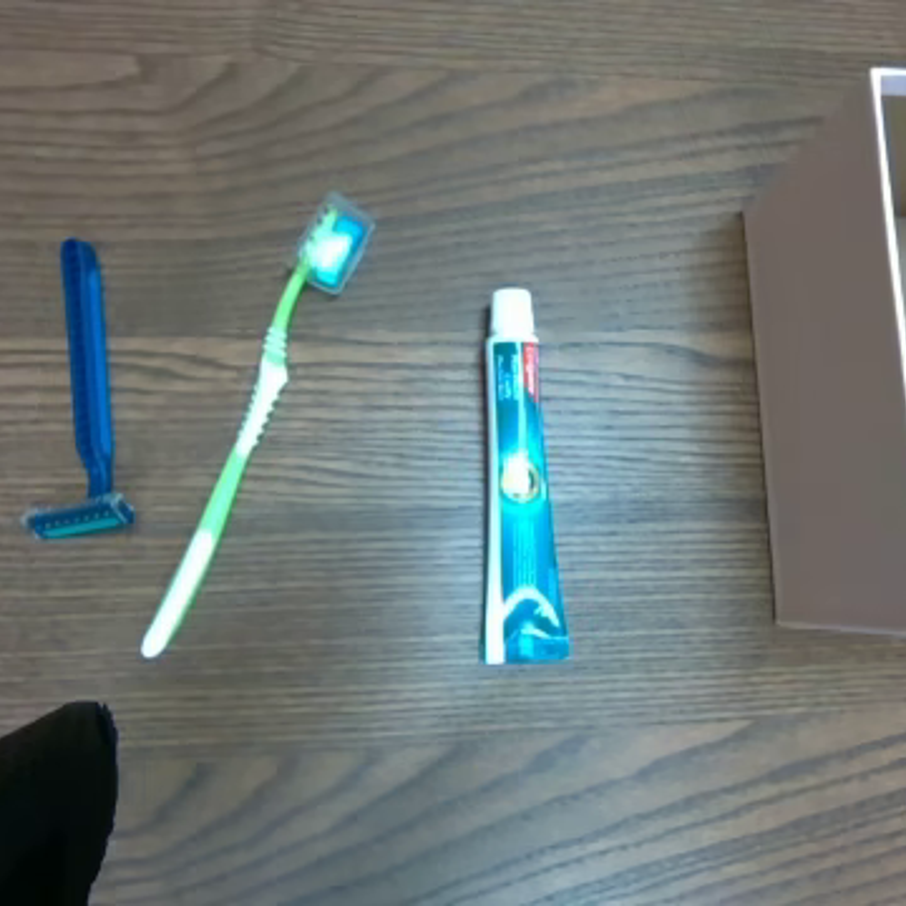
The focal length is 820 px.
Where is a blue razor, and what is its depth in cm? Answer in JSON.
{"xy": [101, 514], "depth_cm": 29.2}
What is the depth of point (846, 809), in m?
0.328
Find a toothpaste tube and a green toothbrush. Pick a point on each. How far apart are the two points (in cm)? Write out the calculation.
Toothpaste tube: at (527, 630), depth: about 30.9 cm
Green toothbrush: at (343, 227), depth: about 32.6 cm
Gap in the image plane: about 17.3 cm
Depth gap = 32.6 - 30.9 = 1.7 cm
Total distance = sqrt(gap in the image plane^2 + depth gap^2) = sqrt(17.3^2 + 1.7^2) = 17.4 cm
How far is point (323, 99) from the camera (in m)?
0.345
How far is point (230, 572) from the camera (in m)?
0.306
